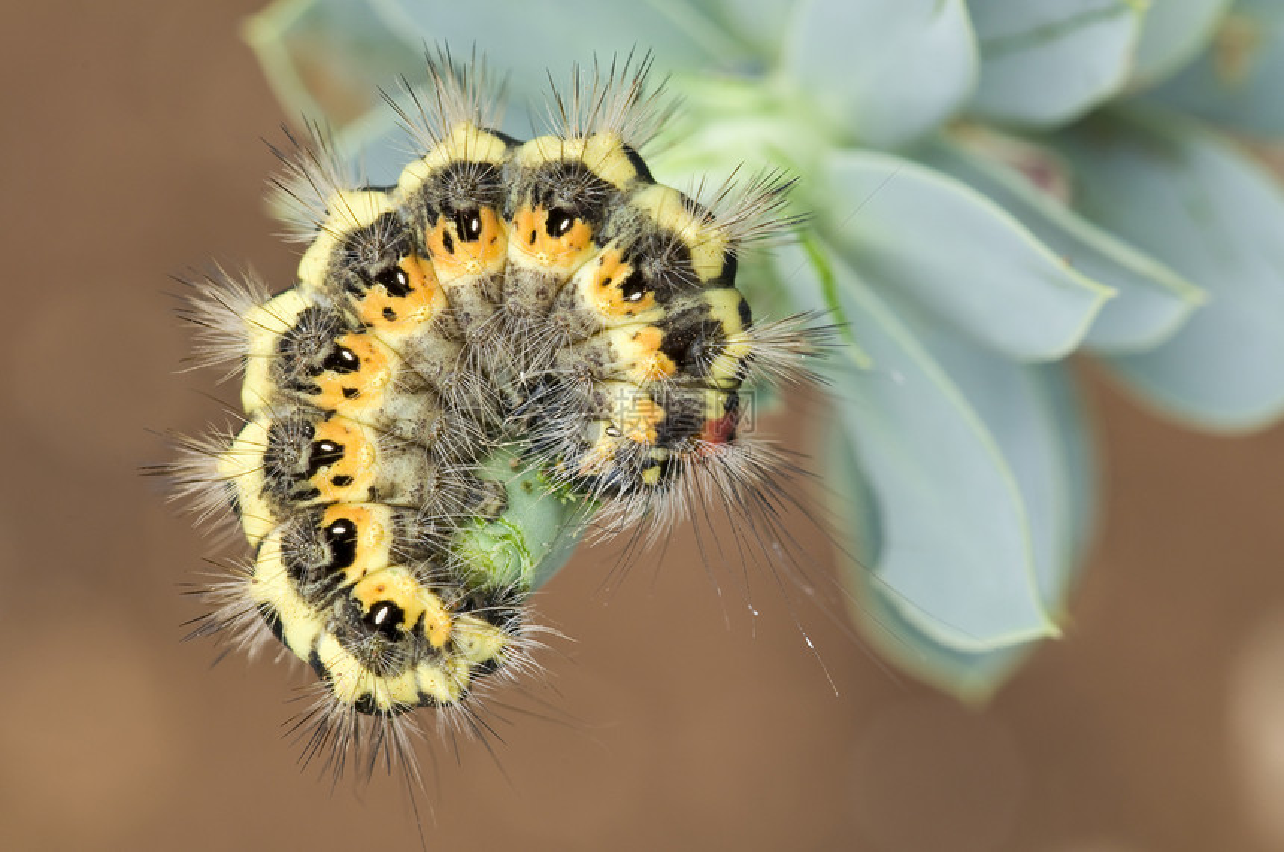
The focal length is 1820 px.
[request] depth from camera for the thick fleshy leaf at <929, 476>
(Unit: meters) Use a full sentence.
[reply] In this image, the depth of the thick fleshy leaf at <929, 476> is roughly 0.067 m.
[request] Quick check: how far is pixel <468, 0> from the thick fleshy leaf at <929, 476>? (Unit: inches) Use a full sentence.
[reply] A string stretched from pixel <468, 0> to the thick fleshy leaf at <929, 476> would measure 1.0 in.
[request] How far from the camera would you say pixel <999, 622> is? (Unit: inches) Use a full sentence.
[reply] Seen from the camera, pixel <999, 622> lies at a depth of 2.6 in.
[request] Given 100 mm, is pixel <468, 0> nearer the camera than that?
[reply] Yes
